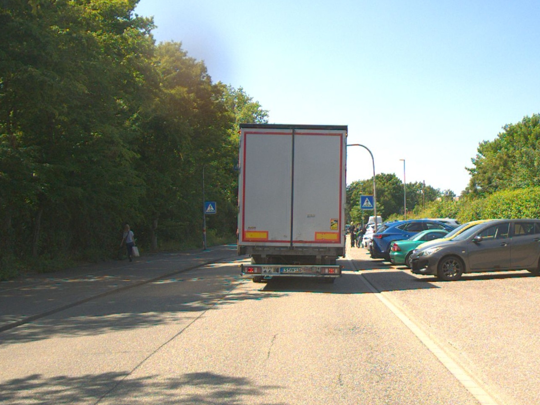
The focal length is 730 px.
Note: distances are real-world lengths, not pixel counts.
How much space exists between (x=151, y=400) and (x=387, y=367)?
2.68 metres

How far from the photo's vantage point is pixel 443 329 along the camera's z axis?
10638 millimetres

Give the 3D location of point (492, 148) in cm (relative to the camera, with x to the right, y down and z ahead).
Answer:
(1930, -451, 6237)

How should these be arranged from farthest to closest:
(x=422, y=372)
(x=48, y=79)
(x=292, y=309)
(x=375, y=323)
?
1. (x=48, y=79)
2. (x=292, y=309)
3. (x=375, y=323)
4. (x=422, y=372)

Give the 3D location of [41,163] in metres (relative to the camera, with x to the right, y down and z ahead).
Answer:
(-8.58, -1.38, 28.36)

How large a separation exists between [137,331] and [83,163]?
1854 cm

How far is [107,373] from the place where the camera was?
27.2 ft

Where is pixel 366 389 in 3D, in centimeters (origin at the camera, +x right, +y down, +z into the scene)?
(92, 170, 690)

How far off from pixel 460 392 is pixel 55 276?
21755mm

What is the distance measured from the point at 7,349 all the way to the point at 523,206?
2216cm

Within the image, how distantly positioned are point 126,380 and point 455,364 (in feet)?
11.8

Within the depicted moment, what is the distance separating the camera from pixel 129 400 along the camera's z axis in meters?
6.82

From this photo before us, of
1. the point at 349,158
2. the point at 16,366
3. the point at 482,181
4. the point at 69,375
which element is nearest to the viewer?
the point at 69,375

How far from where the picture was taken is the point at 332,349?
30.3 ft

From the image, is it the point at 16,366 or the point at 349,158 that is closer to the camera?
the point at 16,366

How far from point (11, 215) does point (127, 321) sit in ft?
46.4

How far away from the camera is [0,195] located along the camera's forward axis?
24440mm

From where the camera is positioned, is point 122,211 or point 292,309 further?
point 122,211

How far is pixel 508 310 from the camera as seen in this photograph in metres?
12.2

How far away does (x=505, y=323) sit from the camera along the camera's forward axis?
35.3ft

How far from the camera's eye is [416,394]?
261 inches

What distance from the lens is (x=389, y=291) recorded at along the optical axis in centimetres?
1765

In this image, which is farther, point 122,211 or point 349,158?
point 122,211
